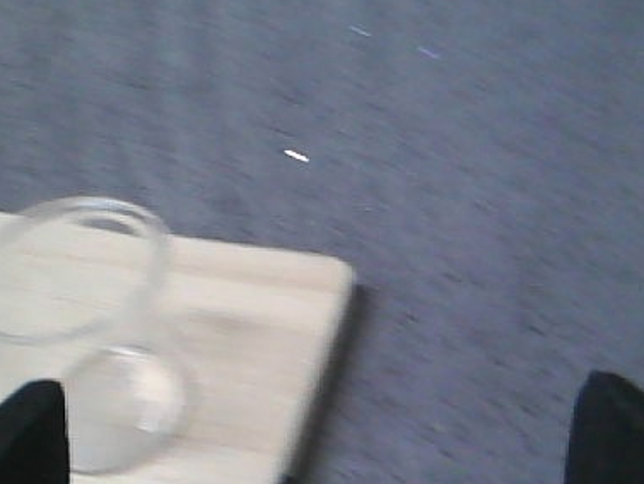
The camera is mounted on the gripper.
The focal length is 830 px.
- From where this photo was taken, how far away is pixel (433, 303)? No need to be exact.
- The estimated depth of pixel (433, 303) from the camera is 29 centimeters.
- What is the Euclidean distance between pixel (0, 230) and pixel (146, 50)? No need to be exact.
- distance from pixel (0, 230) to pixel (146, 50) is roughly 16 centimeters
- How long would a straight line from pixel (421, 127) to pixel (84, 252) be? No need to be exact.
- Pixel (421, 127) and pixel (84, 252) sit about 16 centimeters from each other.
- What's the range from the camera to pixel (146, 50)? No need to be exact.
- Pixel (146, 50) appears at a camera distance of 43 centimeters.
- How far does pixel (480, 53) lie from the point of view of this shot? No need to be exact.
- Judging by eye, pixel (480, 53) is 41 centimeters from the camera.
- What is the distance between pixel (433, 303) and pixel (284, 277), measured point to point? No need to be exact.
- From pixel (433, 303) to pixel (284, 277) it is 5 centimeters.
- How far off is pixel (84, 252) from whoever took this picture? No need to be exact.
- Pixel (84, 252) has a depth from the camera of 29 centimeters.
